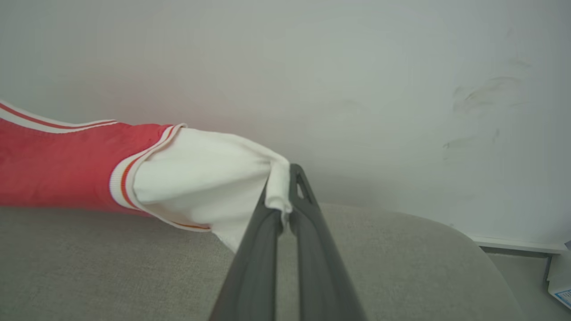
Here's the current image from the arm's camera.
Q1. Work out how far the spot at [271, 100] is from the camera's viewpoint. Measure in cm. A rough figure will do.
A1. 35 centimeters

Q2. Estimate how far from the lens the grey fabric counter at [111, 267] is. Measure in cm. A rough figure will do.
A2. 20 centimeters

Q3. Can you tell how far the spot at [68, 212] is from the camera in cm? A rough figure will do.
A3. 24 centimeters

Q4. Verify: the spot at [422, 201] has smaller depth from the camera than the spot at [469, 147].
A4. No

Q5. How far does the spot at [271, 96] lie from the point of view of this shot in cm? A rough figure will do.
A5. 35 centimeters

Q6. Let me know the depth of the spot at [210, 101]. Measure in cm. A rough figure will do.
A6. 36 centimeters

